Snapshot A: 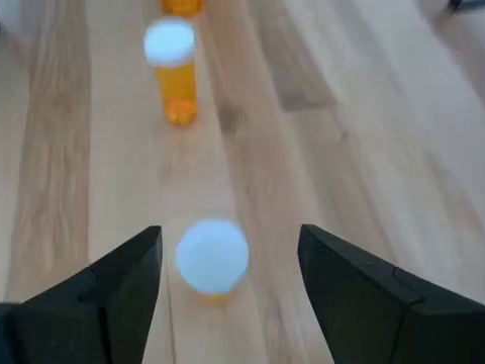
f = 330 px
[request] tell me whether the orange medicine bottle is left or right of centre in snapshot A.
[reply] Left
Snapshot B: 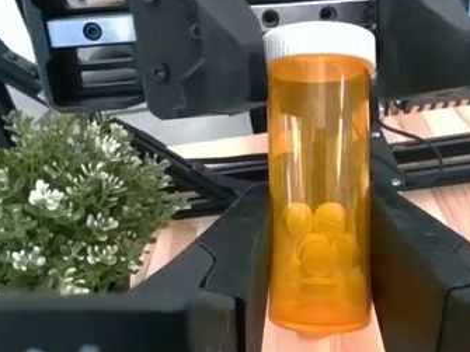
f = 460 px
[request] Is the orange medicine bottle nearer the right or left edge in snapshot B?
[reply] Right
